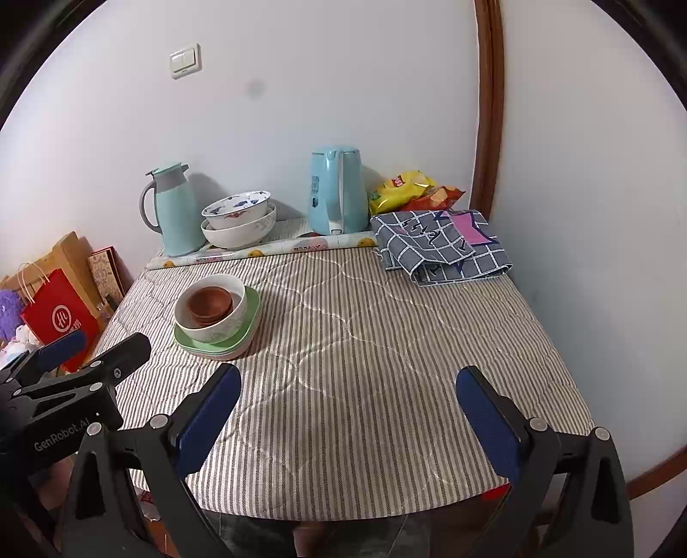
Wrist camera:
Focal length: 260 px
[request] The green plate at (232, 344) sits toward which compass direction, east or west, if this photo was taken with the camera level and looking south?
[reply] east
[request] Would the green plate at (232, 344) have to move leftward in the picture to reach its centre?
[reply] no
